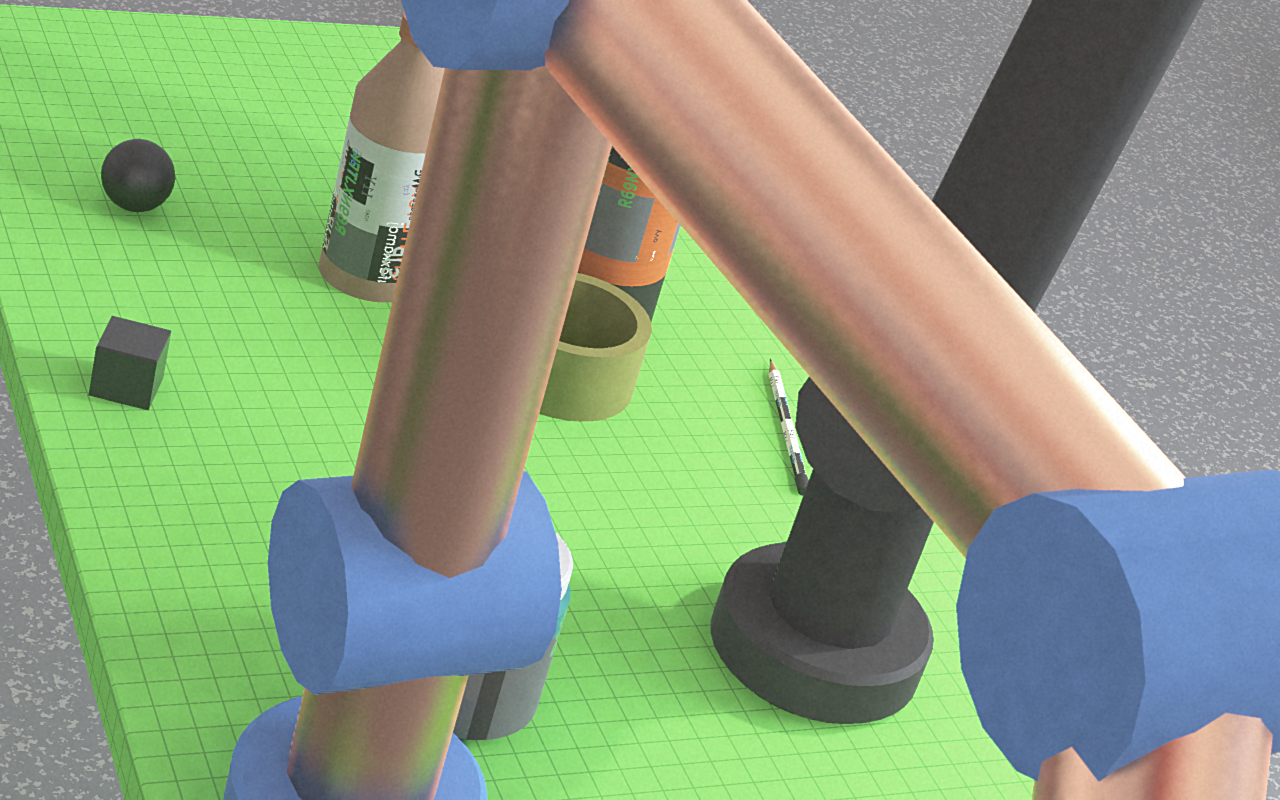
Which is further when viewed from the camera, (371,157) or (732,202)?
(371,157)

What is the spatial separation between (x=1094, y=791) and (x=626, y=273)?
842 mm

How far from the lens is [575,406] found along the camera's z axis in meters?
1.47

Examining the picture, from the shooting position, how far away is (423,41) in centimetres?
90.5

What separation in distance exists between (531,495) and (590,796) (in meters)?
0.22

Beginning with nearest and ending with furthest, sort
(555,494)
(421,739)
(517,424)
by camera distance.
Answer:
(517,424) → (421,739) → (555,494)

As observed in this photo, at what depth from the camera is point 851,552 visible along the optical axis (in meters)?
1.27

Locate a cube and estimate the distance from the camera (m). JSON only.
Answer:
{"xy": [129, 362], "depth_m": 1.360}

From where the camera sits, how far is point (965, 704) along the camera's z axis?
1344mm

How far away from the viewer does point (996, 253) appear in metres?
1.16

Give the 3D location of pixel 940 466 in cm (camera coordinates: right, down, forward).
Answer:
(9.6, 2.1, 78.2)

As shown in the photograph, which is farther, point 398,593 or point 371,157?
point 371,157

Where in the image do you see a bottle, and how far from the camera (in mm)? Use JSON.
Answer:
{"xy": [380, 172], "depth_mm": 1479}

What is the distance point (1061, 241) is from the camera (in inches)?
45.78

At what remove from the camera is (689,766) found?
1.24 m

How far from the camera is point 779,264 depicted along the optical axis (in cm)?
81.5

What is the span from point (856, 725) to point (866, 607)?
68mm

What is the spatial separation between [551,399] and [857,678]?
0.29 metres

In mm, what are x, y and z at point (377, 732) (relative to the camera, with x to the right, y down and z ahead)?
(-115, 146, 1069)
